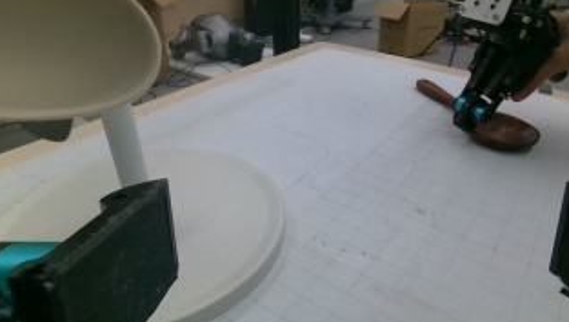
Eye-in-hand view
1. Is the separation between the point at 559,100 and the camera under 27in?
Yep.
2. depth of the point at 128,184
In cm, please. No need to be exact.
28cm.
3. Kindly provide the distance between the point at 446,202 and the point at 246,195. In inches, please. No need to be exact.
7in.
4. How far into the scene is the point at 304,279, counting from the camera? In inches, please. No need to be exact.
10in.
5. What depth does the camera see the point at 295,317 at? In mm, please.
235mm.
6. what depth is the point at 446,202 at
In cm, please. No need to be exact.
33cm.
